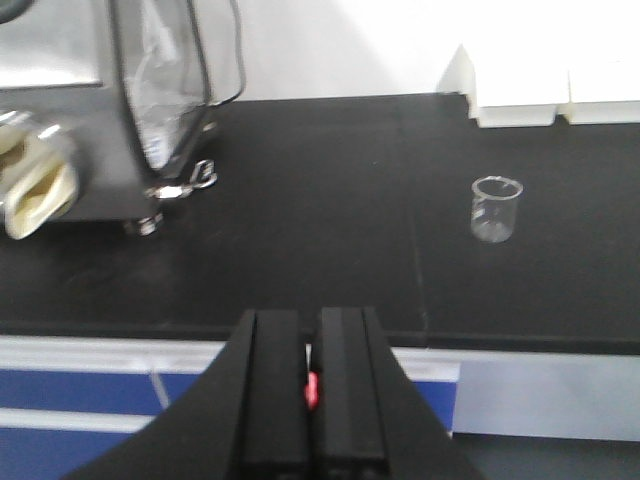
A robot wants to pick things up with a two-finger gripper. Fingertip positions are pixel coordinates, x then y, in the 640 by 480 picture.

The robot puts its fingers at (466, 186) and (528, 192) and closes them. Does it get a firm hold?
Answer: No

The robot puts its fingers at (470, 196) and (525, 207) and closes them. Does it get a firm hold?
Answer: Yes

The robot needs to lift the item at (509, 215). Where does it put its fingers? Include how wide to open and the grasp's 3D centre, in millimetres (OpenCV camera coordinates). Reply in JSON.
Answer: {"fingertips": [[462, 203], [527, 211]], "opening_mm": 78, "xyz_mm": [236, -12, 632]}

